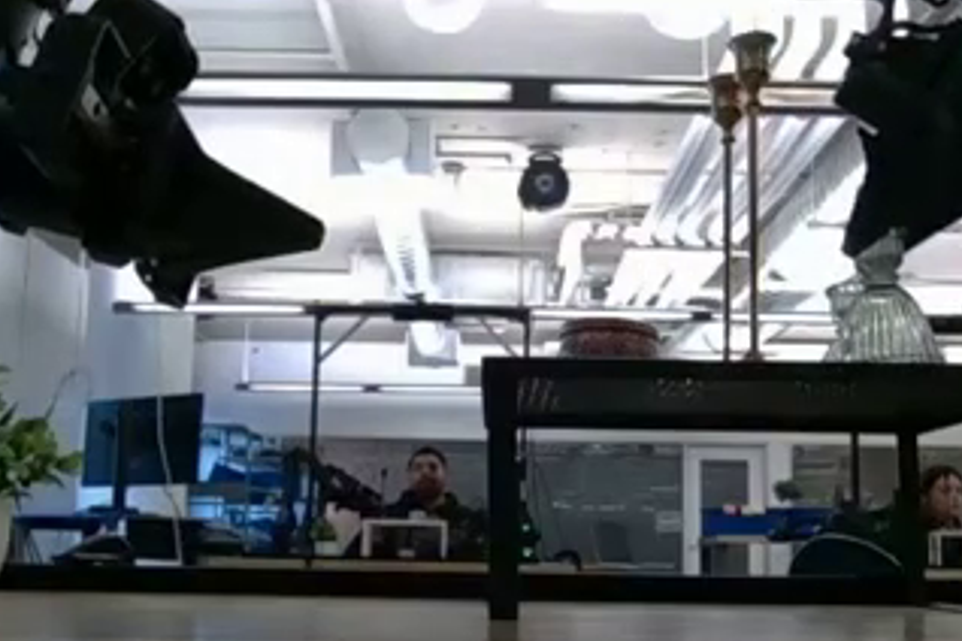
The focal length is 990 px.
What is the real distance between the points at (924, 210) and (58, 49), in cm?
52.9
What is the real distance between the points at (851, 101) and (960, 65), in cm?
7.9
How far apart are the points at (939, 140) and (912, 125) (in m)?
0.026
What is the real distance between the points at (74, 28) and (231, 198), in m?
0.094
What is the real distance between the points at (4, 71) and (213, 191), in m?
0.100
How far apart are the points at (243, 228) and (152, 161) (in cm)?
4.4
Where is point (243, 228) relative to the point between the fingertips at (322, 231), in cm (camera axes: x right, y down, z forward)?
-3.1, 0.2, -1.4
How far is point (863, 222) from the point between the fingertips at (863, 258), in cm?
3.5
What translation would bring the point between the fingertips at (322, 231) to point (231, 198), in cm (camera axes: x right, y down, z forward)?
-3.7, -1.1, -1.3
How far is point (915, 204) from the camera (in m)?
0.596
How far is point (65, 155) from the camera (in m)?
0.343
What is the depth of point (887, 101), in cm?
54.4
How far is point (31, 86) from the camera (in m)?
0.345
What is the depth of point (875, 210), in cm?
61.4
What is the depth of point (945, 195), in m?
0.636
